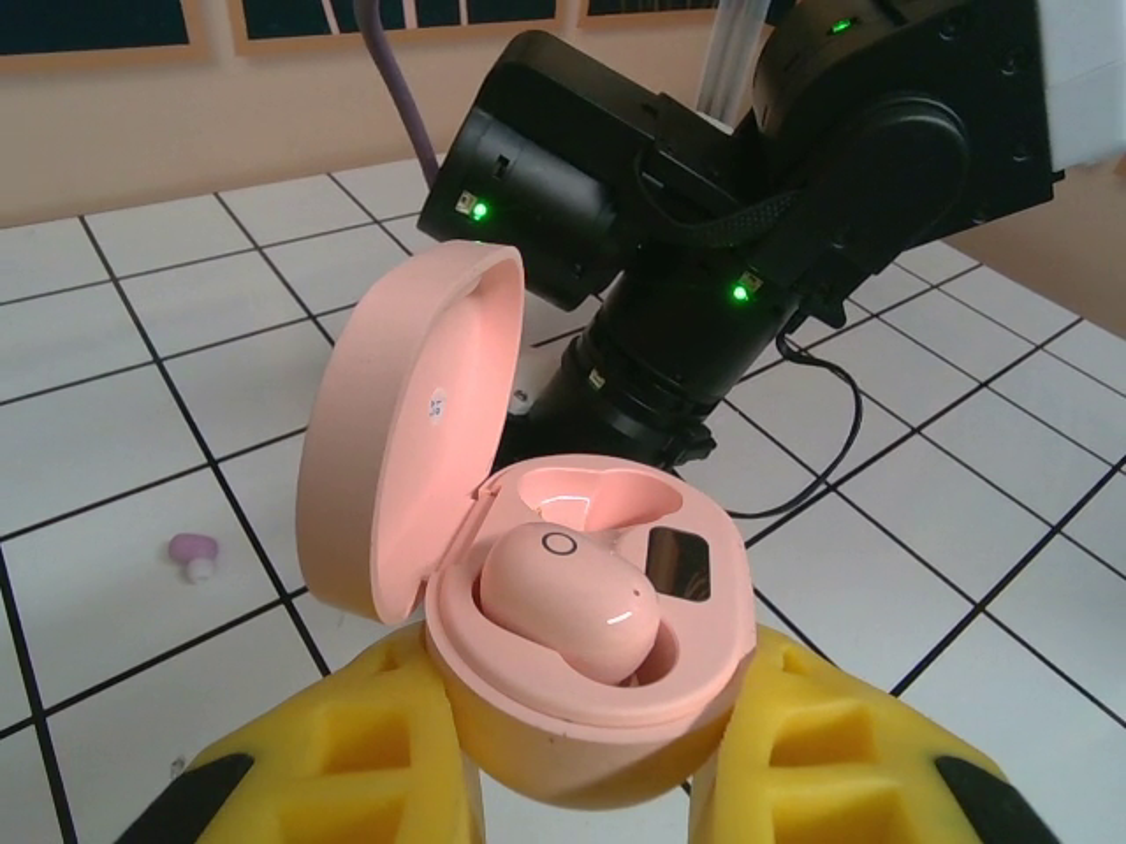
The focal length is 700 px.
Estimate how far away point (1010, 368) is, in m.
0.550
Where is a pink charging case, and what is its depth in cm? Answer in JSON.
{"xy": [405, 510], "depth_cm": 8.7}
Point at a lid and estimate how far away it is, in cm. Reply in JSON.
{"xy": [358, 531], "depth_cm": 6.4}
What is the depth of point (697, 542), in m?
0.097
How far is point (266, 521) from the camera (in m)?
0.354
